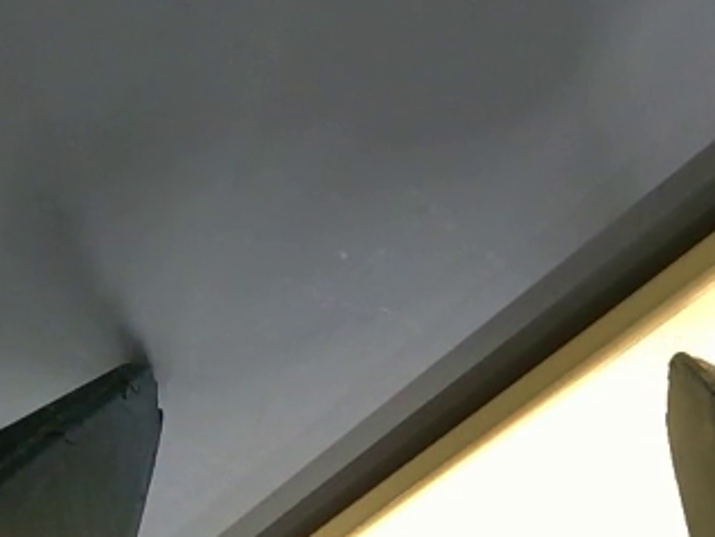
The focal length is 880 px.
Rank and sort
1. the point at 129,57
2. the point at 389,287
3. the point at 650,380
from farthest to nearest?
the point at 650,380 > the point at 389,287 > the point at 129,57

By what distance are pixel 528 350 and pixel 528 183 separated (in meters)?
0.037

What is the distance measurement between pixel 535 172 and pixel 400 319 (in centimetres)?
3.5

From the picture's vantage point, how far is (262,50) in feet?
0.384

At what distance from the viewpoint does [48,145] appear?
4.80 inches

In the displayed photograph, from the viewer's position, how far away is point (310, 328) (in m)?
0.149

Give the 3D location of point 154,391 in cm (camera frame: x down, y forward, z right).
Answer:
(2.1, 15.0, -3.4)

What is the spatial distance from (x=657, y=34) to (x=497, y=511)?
0.106 metres

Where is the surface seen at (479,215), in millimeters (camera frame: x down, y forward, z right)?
(-8, 139, 19)

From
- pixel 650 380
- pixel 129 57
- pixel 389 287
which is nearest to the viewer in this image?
pixel 129 57

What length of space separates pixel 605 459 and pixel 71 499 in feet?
0.362

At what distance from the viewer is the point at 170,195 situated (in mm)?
129

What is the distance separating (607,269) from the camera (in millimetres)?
150

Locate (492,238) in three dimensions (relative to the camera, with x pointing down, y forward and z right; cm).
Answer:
(-0.5, 14.2, 2.2)

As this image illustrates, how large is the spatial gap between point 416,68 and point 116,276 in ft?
0.183

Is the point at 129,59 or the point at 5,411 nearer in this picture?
the point at 129,59

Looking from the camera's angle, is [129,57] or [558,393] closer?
[129,57]

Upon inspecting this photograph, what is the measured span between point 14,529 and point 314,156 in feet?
0.205

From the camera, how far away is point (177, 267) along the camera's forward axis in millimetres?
138

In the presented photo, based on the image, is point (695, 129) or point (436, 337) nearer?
point (695, 129)

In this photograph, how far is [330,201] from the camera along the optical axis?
0.134 metres

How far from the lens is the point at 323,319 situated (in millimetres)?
148

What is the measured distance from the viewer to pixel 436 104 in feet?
0.412
